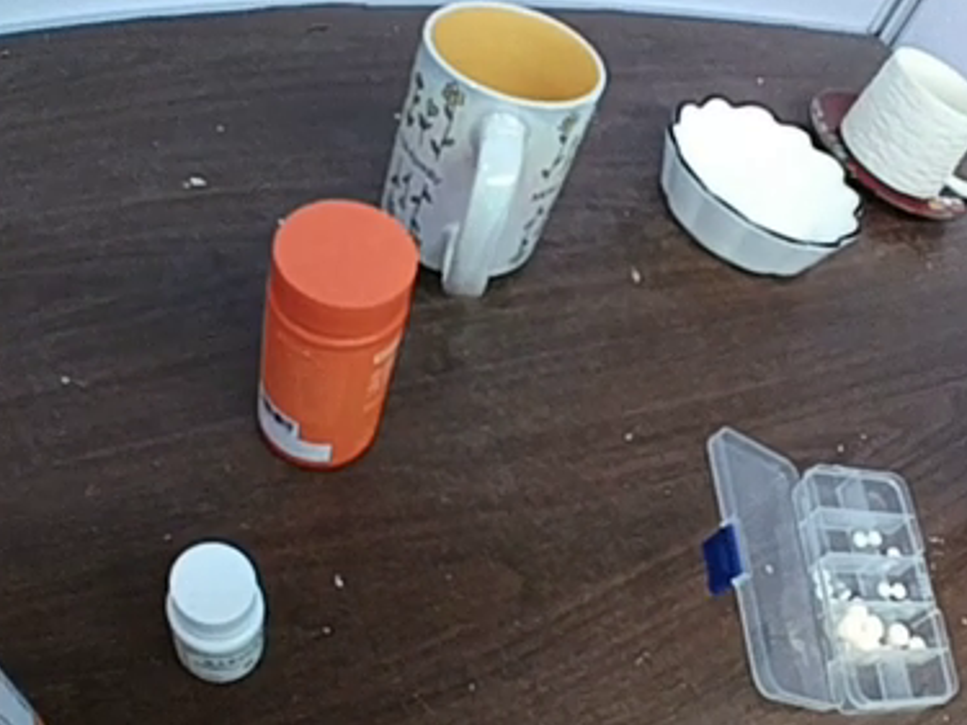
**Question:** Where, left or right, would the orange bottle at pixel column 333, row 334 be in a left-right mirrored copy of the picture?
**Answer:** Right

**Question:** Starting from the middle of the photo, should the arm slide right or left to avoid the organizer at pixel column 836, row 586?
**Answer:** Left

